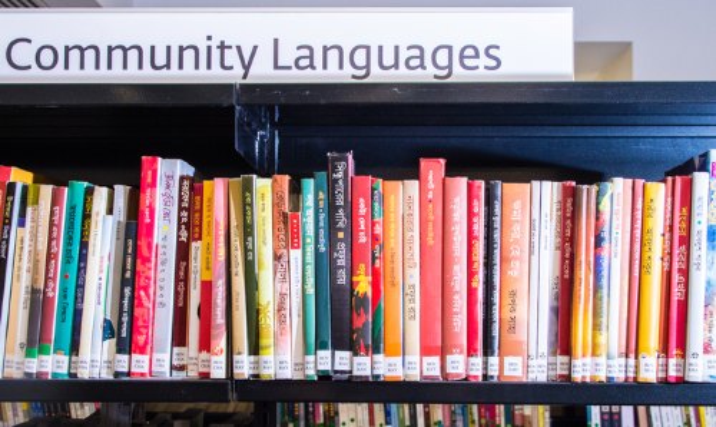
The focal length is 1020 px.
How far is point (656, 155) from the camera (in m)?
1.28
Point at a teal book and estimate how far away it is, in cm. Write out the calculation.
Location: (322, 277)
Endpoints: (320, 172), (324, 374)
Size in pixels = √((324 − 320)² + (374 − 172)²) = 202 px
Actual size ≈ 21.8 cm
Depth = focal length × actual size ÷ size in pixels = 1020 × 21.8 ÷ 202 = 110.1 cm
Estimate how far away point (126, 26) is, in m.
1.16
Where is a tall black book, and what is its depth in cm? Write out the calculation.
Location: (340, 261)
Endpoints: (340, 155), (340, 378)
Size in pixels = 378 − 155 = 223 px
Actual size ≈ 24.1 cm
Depth = focal length × actual size ÷ size in pixels = 1020 × 24.1 ÷ 223 = 110.2 cm
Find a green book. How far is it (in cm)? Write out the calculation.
Location: (251, 270)
Endpoints: (248, 175), (254, 377)
Size in pixels = √((254 − 248)² + (377 − 175)²) = 202 px
Actual size ≈ 21.9 cm
Depth = focal length × actual size ÷ size in pixels = 1020 × 21.9 ÷ 202 = 110.6 cm
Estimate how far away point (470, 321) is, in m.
1.10
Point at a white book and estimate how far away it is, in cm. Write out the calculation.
Location: (165, 262)
Endpoints: (159, 374), (171, 159)
Size in pixels = √((171 − 159)² + (374 − 159)²) = 215 px
Actual size ≈ 23.7 cm
Depth = focal length × actual size ÷ size in pixels = 1020 × 23.7 ÷ 215 = 112.4 cm
